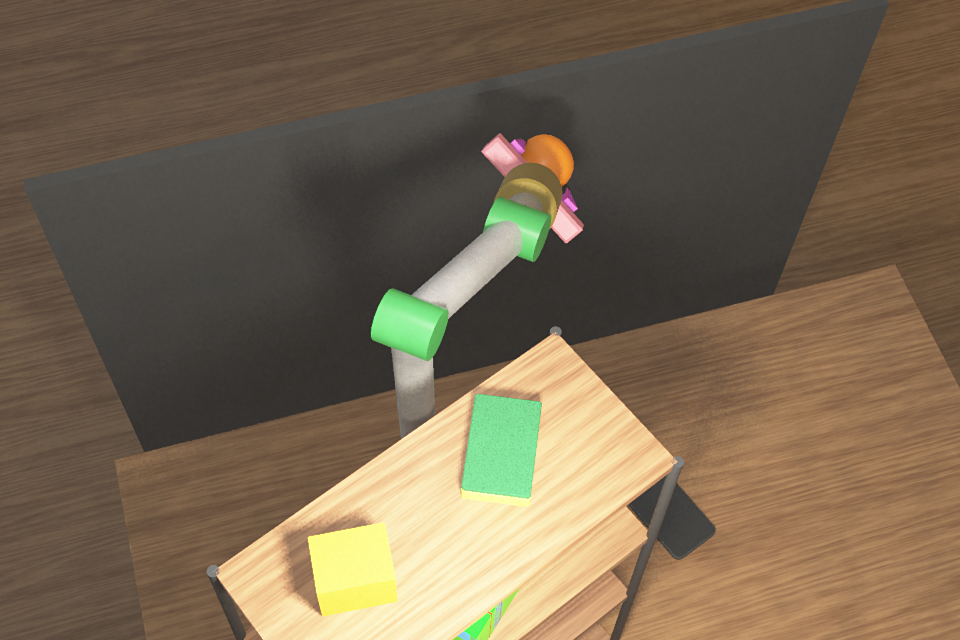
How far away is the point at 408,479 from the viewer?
1.281 m

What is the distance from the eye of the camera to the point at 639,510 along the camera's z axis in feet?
6.181

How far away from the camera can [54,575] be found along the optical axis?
2.609 meters

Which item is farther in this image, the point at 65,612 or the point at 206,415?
the point at 65,612

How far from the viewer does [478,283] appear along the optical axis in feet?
4.676

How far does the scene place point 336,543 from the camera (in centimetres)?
118.6

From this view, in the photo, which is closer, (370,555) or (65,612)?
(370,555)

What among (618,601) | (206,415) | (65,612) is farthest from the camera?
(65,612)

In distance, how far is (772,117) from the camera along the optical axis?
2.119 metres

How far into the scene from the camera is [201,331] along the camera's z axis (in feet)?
7.115

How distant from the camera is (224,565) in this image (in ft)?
4.054

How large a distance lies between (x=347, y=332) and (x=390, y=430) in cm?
39.4

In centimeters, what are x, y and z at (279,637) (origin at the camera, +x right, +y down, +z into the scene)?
(-17.5, 27.8, 120.4)

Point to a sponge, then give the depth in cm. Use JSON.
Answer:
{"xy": [501, 450], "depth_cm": 127.0}

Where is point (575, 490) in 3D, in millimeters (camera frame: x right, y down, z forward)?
(89, 158, 1279)

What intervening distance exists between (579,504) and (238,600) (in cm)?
32.0

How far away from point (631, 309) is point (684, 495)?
2.251ft

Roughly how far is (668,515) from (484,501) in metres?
0.667
